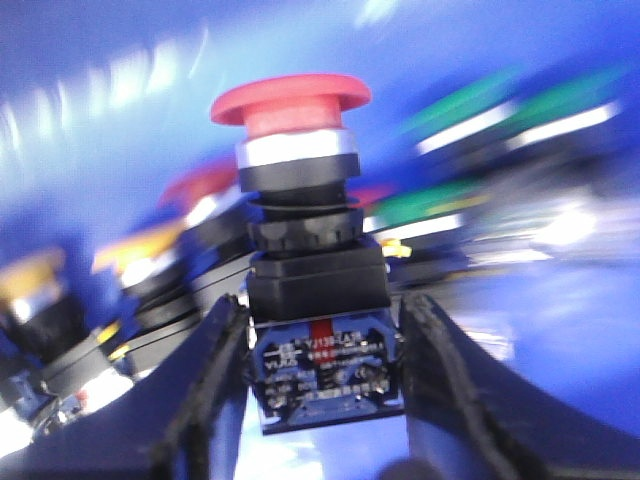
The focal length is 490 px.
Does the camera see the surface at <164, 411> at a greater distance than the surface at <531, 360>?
no
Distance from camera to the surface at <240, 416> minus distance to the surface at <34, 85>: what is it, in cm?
-13.7 centimeters
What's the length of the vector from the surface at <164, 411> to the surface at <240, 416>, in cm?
4.3 centimeters
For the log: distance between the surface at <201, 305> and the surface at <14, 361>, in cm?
8.3 centimeters
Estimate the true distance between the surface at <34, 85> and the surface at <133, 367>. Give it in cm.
14.7 centimeters
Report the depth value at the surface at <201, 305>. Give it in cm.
22.4 centimeters
